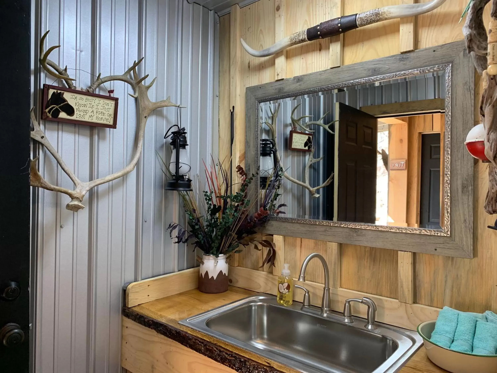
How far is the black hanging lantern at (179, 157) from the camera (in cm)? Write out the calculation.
Edge pixels: (177, 124), (179, 190)
Real size ~ 31.1 cm
Size in pixels = sqrt((179 - 177)**2 + (190 - 124)**2) = 66 px
Focal length ~ 350 px
Distance = focal length * real size / size in pixels = 350 * 31.1 / 66 = 164.9 cm
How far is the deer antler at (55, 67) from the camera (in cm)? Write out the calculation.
Edge pixels: (47, 30), (73, 88)
Real size ~ 23.0 cm
Size in pixels = sqrt((73 - 47)**2 + (88 - 30)**2) = 64 px
Distance = focal length * real size / size in pixels = 350 * 23.0 / 64 = 125.8 cm
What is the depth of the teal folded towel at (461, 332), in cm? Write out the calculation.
Edge pixels: (468, 313), (460, 351)
Real size ~ 11.8 cm
Size in pixels = sqrt((468 - 460)**2 + (351 - 313)**2) = 39 px
Distance = focal length * real size / size in pixels = 350 * 11.8 / 39 = 105.9 cm
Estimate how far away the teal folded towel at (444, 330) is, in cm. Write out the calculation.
Edge pixels: (452, 308), (439, 345)
Real size ~ 12.0 cm
Size in pixels = sqrt((452 - 439)**2 + (345 - 308)**2) = 39 px
Distance = focal length * real size / size in pixels = 350 * 12.0 / 39 = 107.7 cm
